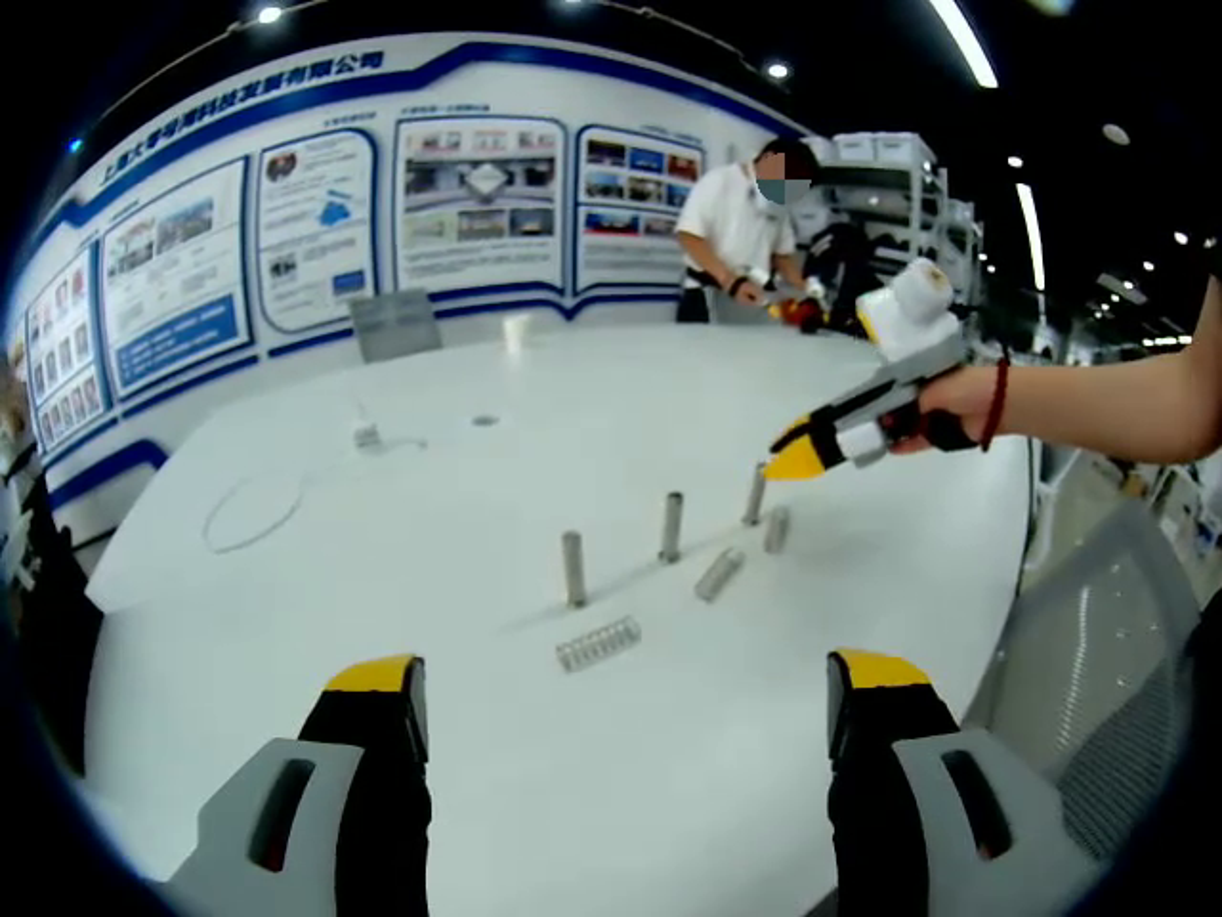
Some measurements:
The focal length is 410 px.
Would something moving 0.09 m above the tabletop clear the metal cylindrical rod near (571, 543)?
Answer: yes
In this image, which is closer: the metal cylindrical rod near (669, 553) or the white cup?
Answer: the metal cylindrical rod
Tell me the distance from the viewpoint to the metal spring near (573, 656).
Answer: 0.223 m
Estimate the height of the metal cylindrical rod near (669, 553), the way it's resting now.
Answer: 0.053 m
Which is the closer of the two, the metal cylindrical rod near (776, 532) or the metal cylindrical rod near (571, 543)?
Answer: the metal cylindrical rod near (571, 543)
